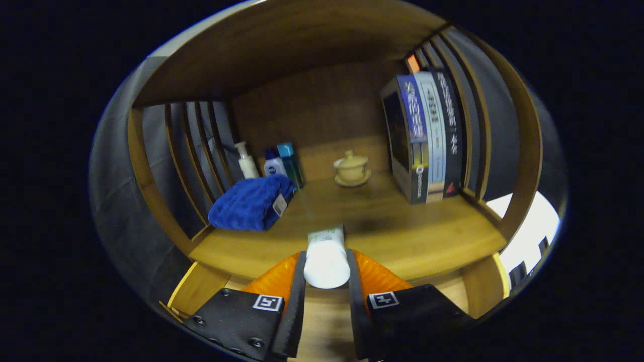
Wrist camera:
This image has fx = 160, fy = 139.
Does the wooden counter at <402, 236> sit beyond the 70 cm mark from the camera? no
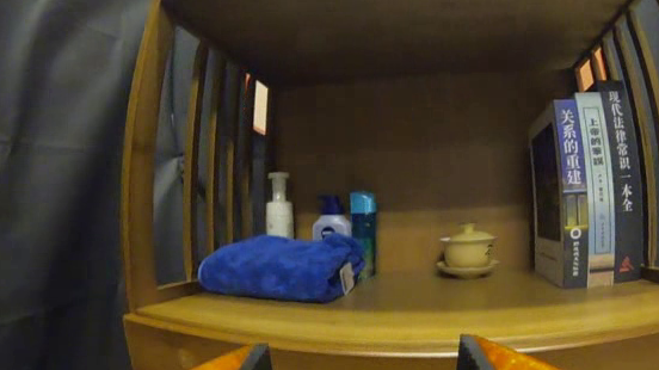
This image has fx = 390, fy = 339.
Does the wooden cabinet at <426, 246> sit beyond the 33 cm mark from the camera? yes
